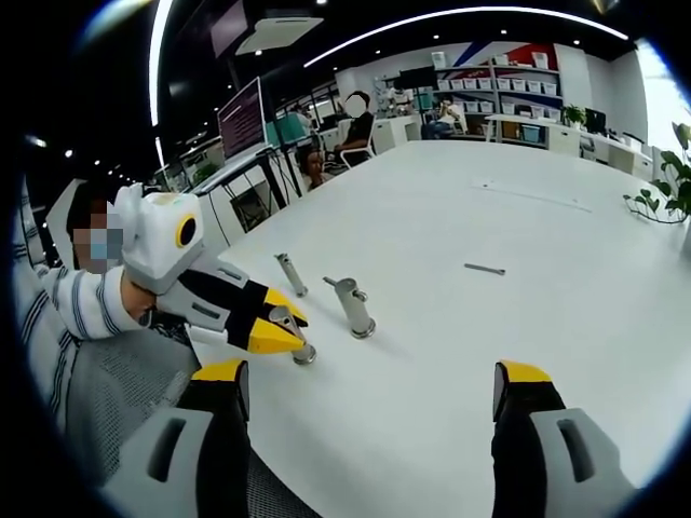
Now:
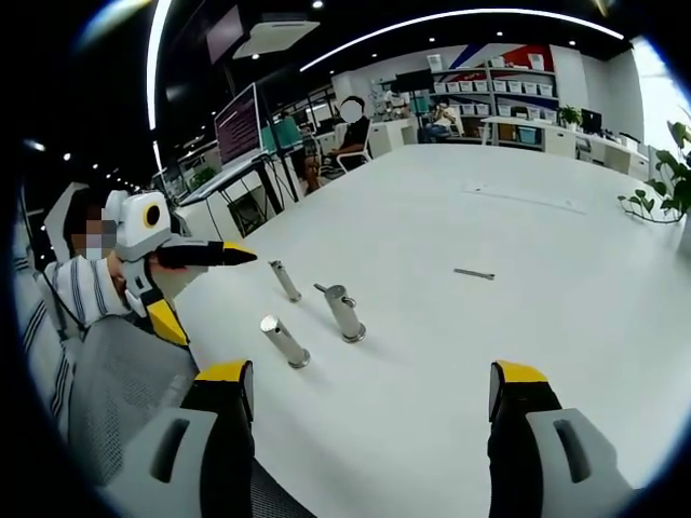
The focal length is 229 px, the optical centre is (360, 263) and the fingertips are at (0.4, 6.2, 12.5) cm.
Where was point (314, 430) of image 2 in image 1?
[320, 428]
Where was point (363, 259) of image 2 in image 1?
[371, 253]
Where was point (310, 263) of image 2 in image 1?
[316, 256]
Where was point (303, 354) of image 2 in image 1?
[309, 350]
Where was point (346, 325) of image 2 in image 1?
[355, 320]
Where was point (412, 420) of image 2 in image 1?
[421, 417]
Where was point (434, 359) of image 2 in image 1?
[443, 356]
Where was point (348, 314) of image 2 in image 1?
[358, 309]
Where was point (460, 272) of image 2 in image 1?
[470, 267]
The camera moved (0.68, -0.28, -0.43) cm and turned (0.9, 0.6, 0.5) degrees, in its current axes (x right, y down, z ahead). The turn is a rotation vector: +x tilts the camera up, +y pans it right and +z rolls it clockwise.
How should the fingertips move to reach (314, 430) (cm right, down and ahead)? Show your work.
Same point in image 1: (320, 428)
Lens distortion: too large to triangulate
Depth by eye ≈ 15.7 cm
Right of the camera ≈ -3.9 cm
Down from the camera ≈ 14.4 cm
From the fingertips = (right, down, depth) − fingertips = (-3.9, 14.4, 15.7) − (0.4, 6.2, 12.5) = (-4.3, 8.2, 3.2) cm
Between the fingers? no
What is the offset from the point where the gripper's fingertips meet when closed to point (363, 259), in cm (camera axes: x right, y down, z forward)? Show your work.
Same point in image 1: (371, 253)
Lens distortion: small
With the camera's turn undone = (371, 253) rotated by (-0.9, -0.6, -0.5) degrees = (369, 257)
Parallax in x = 369 − 363 = 6 px, too small to triangulate
Depth by eye ≈ 34.0 cm
Right of the camera = (x − centre x) × depth / focal length = (363 − 360) × 34.0 / 229 = 0.4 cm
Down from the camera = (y − centre y) × depth / focal length = (259 − 263) × 34.0 / 229 = -0.6 cm
From the fingertips = (right, down, depth) − fingertips = (0.4, -0.6, 34.0) − (0.4, 6.2, 12.5) = (0.0, -6.8, 21.5) cm
Between the fingers? no
